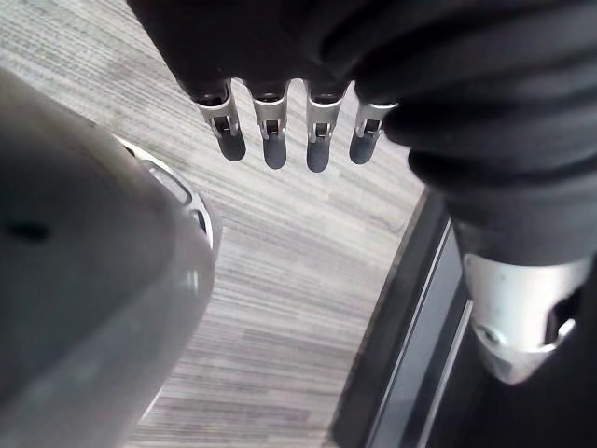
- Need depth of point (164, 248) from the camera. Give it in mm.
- 169 millimeters.
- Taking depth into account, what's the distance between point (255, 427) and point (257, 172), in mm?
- 593 millimeters.
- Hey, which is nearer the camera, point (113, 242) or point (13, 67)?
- Point (113, 242).
